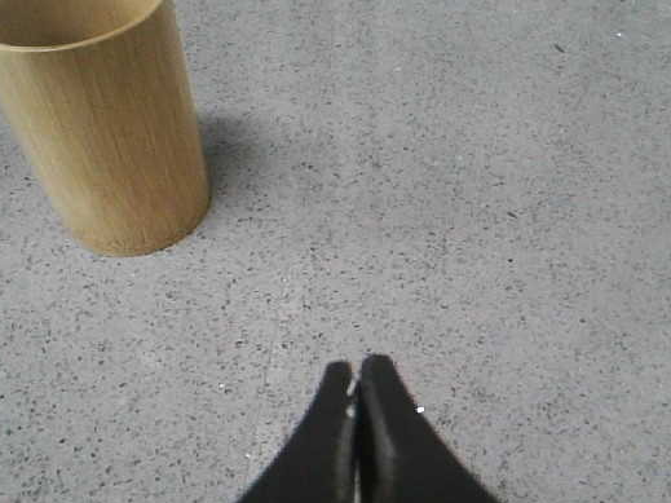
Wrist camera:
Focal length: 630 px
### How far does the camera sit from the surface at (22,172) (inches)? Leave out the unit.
14.7

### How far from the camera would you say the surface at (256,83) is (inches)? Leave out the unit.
17.0

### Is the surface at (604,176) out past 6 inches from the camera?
Yes.

